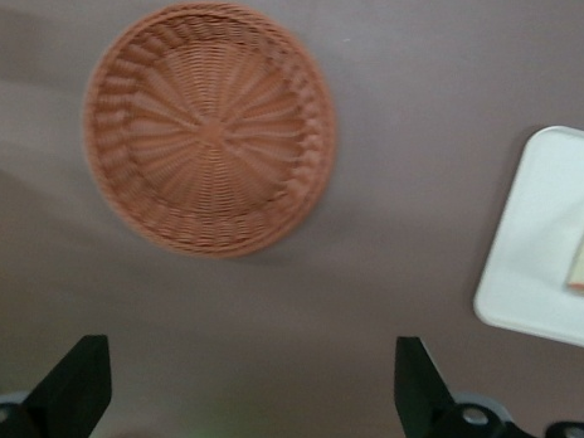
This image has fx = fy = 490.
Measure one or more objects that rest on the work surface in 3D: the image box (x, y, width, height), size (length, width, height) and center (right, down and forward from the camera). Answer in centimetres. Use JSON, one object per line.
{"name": "brown wicker basket", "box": [84, 3, 251, 254], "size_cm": [28.4, 28.2, 5.8], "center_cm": [-9.6, -10.1, 58.0]}

